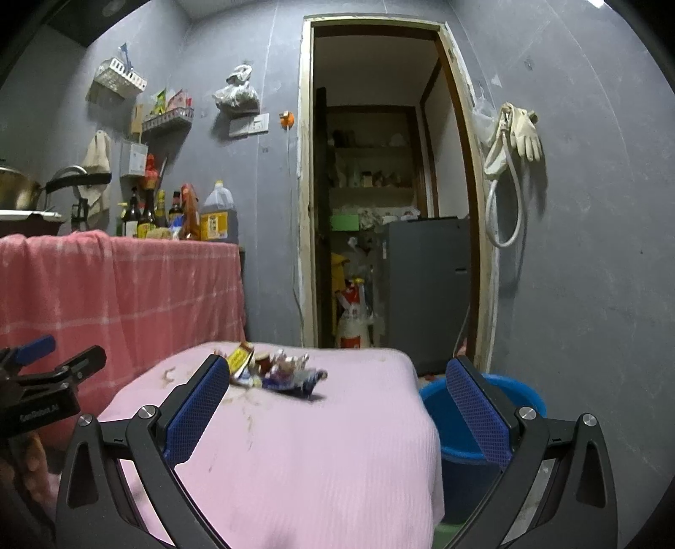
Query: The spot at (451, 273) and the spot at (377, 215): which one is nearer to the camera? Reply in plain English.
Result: The spot at (451, 273) sits closer.
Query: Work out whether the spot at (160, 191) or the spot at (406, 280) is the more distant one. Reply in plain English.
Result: The more distant is the spot at (406, 280).
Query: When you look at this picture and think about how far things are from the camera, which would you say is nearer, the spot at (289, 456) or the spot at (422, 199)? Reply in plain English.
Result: The spot at (289, 456), it seems.
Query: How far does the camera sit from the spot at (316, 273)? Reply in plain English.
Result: Roughly 1.01 metres.
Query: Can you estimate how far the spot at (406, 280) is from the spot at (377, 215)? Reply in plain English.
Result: About 1.00 metres.
